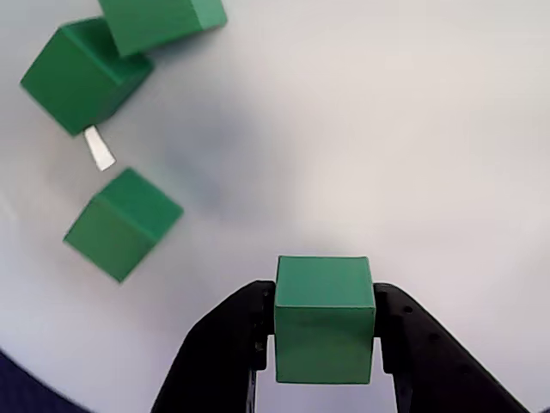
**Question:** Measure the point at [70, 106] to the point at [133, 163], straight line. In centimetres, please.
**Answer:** ~3.4cm

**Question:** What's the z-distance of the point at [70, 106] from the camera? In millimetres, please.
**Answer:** Depth: 96mm.

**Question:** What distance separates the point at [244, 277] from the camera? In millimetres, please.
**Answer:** I'd say 144mm.

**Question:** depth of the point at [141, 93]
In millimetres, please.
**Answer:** Roughly 120mm from the viewpoint.

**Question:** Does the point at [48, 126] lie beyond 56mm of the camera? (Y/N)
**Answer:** Y

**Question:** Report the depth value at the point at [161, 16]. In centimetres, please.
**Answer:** Looks like 8.7cm.

